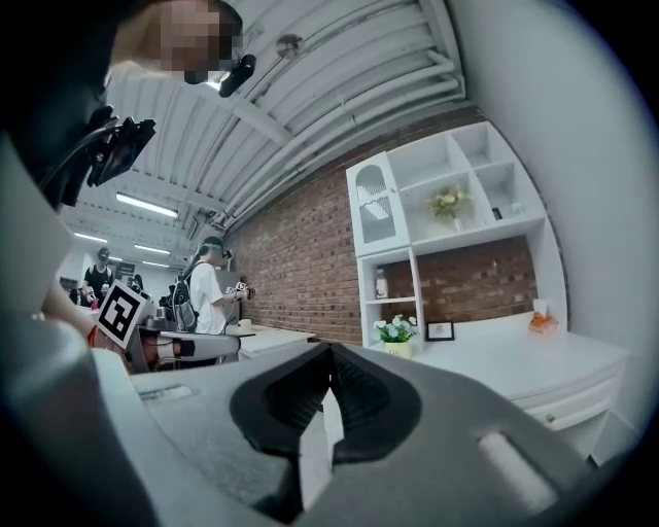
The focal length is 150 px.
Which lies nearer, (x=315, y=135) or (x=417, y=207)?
(x=417, y=207)

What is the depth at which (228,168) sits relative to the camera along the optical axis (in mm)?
1853

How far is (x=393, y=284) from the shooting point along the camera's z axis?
3.302 ft

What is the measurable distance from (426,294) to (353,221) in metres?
0.65

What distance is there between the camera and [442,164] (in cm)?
83.2

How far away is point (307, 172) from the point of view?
1.77 metres

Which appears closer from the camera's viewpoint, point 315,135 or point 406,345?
point 406,345

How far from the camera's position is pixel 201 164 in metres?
1.65

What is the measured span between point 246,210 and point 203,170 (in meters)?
0.95

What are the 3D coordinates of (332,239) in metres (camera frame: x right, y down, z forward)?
(0.012, -0.230, 1.401)

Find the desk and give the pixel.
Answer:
(515, 360)

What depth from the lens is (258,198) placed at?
6.778 feet

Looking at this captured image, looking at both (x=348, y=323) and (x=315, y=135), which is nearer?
(x=348, y=323)

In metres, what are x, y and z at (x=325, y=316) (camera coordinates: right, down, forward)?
(-0.042, 0.449, 1.308)

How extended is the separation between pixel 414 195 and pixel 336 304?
977 millimetres

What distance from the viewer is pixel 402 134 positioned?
1.15 m

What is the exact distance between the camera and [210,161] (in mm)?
1647

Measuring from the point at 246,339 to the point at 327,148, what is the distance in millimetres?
1970
